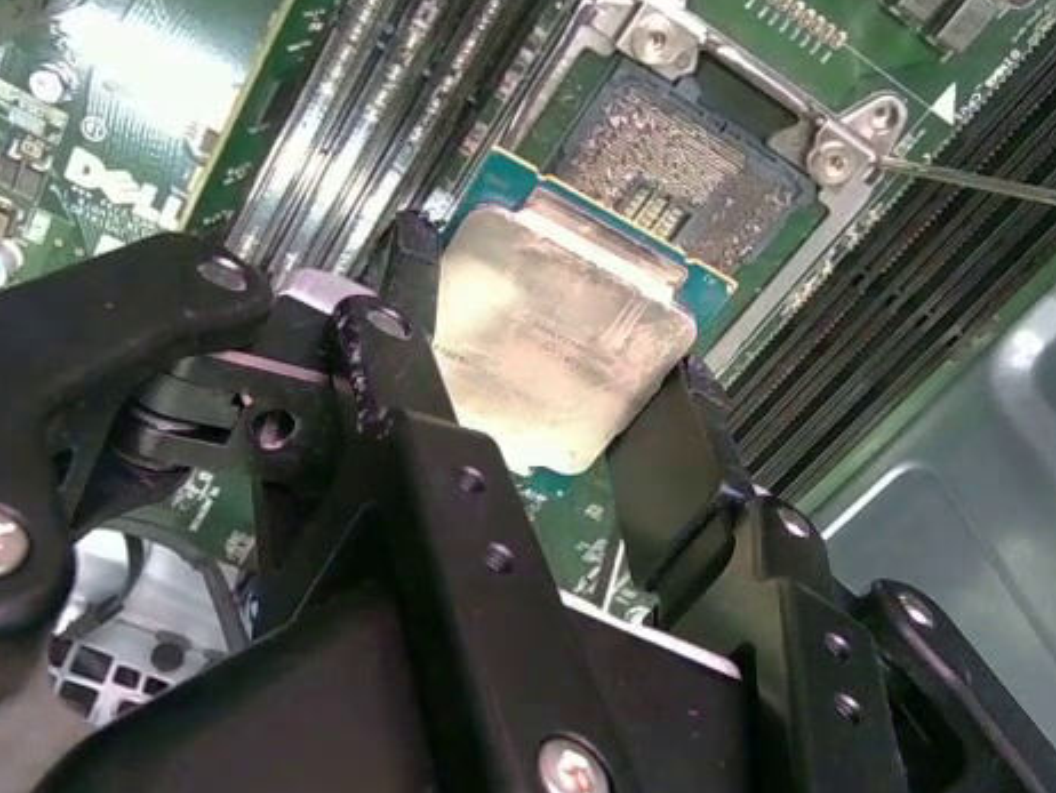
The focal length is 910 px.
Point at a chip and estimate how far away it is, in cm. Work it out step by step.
Pixel: (568, 314)
Edge pixels: (439, 269), (653, 393)
Size in the image = √((653 − 439)² + (393 − 269)²) = 247 px
Actual size ≈ 4.1 cm
Depth = focal length × actual size ÷ size in the image = 910 × 4.1 ÷ 247 = 15.1 cm
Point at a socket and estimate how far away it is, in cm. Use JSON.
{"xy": [705, 142], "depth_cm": 18.6}
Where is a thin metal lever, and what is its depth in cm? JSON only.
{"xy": [1034, 195], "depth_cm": 15.0}
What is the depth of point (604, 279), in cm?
13.9
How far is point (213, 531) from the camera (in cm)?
25.0
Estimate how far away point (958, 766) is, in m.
0.096
